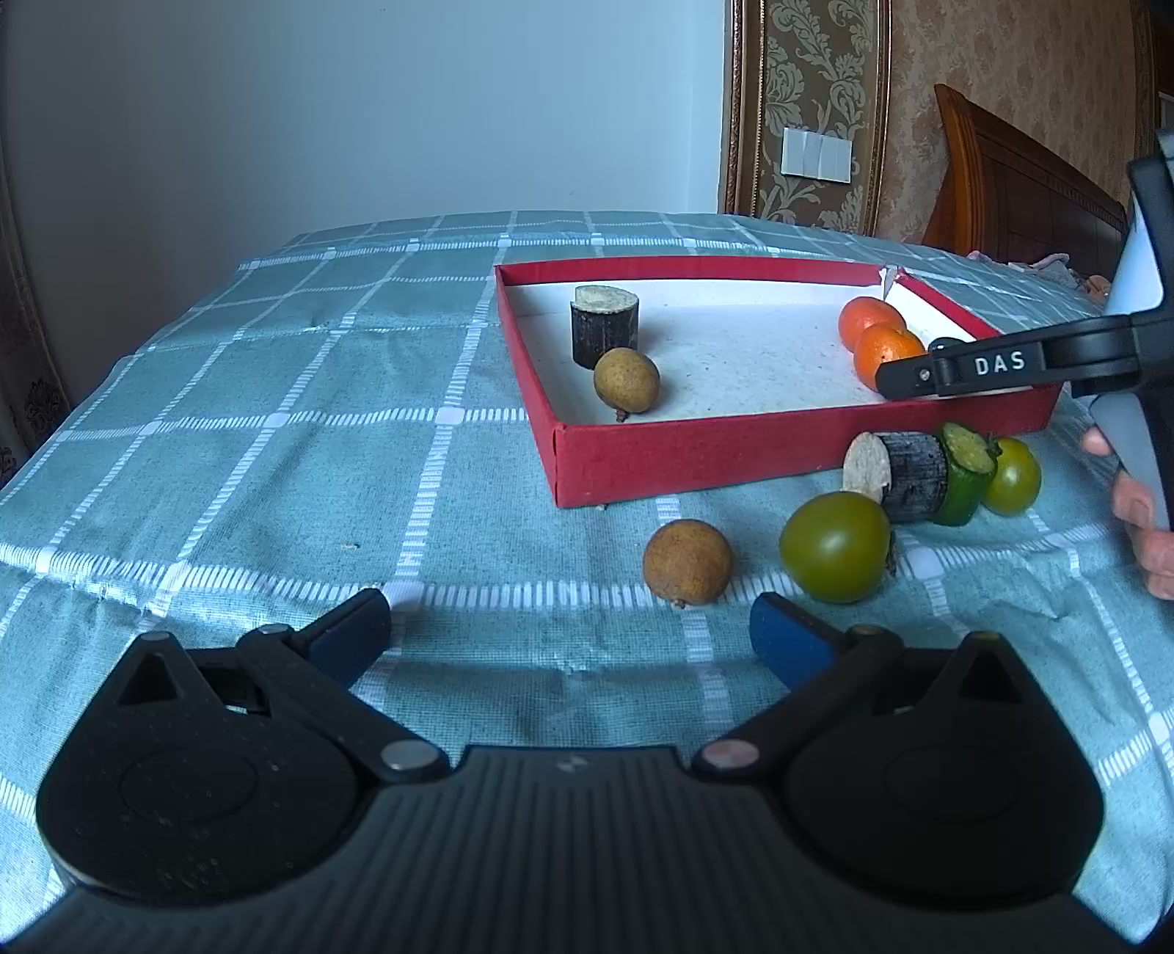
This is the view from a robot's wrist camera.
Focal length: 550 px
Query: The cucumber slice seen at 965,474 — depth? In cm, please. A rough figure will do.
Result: 17 cm.
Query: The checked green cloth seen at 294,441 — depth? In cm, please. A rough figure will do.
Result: 23 cm.
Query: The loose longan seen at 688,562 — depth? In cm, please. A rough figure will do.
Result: 15 cm.
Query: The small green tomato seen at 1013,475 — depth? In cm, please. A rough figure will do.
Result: 17 cm.
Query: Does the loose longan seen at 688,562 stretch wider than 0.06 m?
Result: No.
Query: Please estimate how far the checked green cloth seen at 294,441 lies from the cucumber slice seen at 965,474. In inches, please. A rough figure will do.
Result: 11 in.
